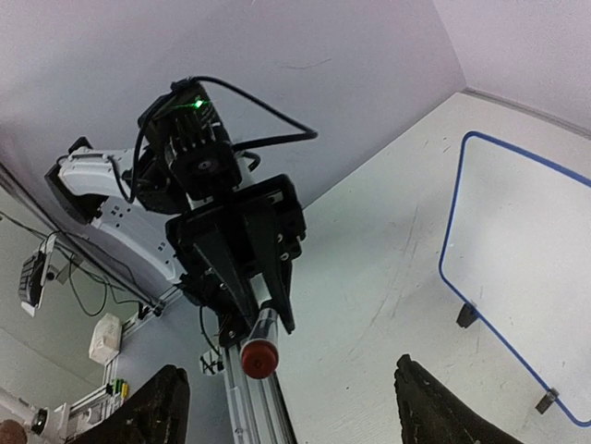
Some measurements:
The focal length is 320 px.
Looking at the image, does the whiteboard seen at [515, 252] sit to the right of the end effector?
yes

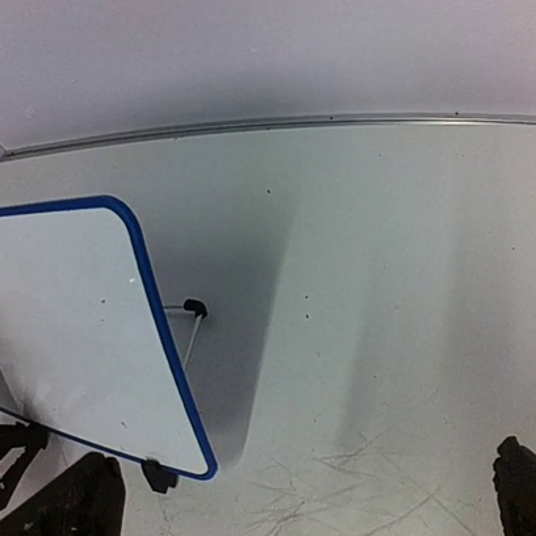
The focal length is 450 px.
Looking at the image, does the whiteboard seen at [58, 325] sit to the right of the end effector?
no

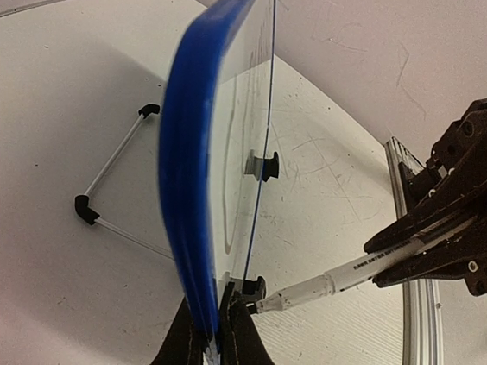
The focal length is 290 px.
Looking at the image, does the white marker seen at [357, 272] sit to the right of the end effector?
yes

